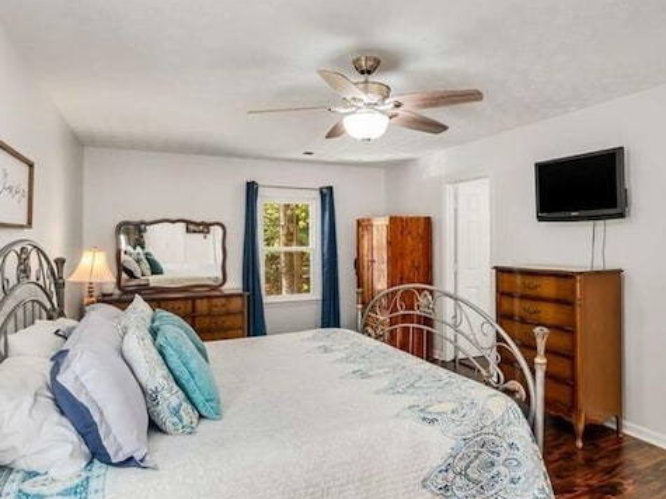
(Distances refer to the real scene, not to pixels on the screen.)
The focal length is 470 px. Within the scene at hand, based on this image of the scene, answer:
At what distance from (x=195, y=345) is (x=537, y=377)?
1.66m

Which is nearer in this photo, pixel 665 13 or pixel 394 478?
pixel 394 478

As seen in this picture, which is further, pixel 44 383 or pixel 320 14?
pixel 320 14

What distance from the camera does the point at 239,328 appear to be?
5.05 metres

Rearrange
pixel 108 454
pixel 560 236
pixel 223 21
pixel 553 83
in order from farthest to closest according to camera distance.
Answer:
pixel 560 236, pixel 553 83, pixel 223 21, pixel 108 454

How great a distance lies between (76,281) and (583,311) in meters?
3.71

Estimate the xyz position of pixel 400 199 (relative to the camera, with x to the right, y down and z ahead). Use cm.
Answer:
(86, -63, 598)

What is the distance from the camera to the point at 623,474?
266 cm

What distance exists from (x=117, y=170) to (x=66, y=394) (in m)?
4.00

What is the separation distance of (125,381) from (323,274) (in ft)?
14.0

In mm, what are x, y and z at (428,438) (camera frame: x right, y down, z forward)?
(362, 712, 1762)

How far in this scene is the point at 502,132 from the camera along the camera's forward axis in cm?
425

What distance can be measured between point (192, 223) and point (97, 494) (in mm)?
4120

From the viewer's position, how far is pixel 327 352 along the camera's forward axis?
291 cm

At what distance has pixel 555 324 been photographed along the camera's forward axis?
3240 mm

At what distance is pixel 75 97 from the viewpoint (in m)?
3.26

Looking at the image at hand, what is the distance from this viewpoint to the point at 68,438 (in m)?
1.48

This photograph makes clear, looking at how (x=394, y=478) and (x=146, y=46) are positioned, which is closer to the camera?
(x=394, y=478)

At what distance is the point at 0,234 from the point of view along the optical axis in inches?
86.3

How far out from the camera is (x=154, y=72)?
2787 millimetres

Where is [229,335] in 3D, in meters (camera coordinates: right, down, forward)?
(-1.08, 0.90, 5.02)

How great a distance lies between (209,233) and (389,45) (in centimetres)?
354

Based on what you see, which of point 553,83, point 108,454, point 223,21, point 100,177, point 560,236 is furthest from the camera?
point 100,177
